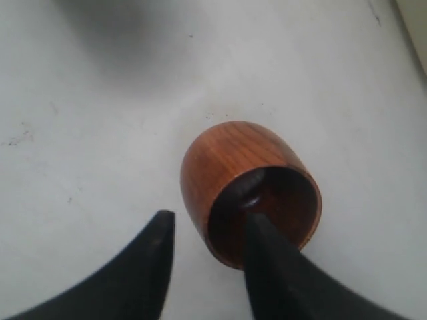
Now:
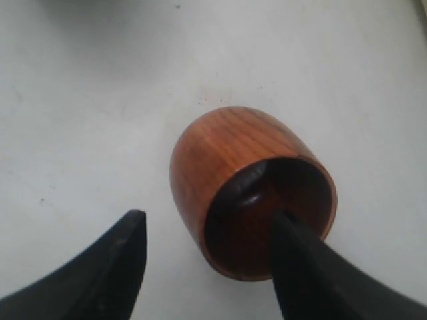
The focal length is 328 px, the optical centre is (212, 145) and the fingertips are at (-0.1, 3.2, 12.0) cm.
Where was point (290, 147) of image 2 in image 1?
[281, 157]
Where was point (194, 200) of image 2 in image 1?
[200, 200]
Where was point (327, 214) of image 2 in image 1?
[314, 215]
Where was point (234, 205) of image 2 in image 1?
[236, 206]
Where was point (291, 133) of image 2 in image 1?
[285, 145]
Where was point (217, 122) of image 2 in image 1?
[221, 135]
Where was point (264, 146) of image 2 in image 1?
[259, 156]
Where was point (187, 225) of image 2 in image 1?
[194, 220]
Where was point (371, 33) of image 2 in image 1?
[361, 53]
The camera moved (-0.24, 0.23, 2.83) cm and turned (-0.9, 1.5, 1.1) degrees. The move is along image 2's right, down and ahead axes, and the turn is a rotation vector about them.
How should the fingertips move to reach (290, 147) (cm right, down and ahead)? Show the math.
Match in image 1: (281, 157)
Lens distortion: small
With the camera's turn undone = (281, 157) rotated by (0.9, -1.5, -1.1) degrees = (272, 151)
Parallax in x = 272 - 290 = -18 px
Pixels from centre = 272 - 212 = 60 px
Depth = (focal length × move right - pixels from centre × move ahead) / parallax = (328 × (-0.24) - 60 × 2.83) / (-18) = (-78.72 - 169.8) / (-18) = -248.52 / (-18) = 13.8 cm
Right of the camera = (x - centre x) × depth / focal length = (290 - 212) × 13.8 / 328 = 3.3 cm
Down from the camera = (y - centre y) × depth / focal length = (147 - 145) × 13.8 / 328 = 0.1 cm
From the fingertips = (right, down, depth) - fingertips = (3.3, 0.1, 13.8) - (-0.1, 3.2, 12.0) = (3.4, -3.1, 1.8) cm
Would closing now pinch that exact spot? no
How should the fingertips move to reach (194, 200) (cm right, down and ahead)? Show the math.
Match in image 1: (200, 200)
Lens distortion: small
With the camera's turn undone = (200, 200) rotated by (0.9, -1.5, -1.1) degrees = (192, 195)
Parallax in y = 195 - 200 = -5 px, too small to triangulate
Depth ≈ 14.7 cm
Right of the camera = (x - centre x) × depth / focal length = (194 - 212) × 14.7 / 328 = -0.8 cm
Down from the camera = (y - centre y) × depth / focal length = (200 - 145) × 14.7 / 328 = 2.5 cm
From the fingertips = (right, down, depth) - fingertips = (-0.8, 2.5, 14.7) - (-0.1, 3.2, 12.0) = (-0.7, -0.7, 2.7) cm
Would closing now pinch that exact spot? no
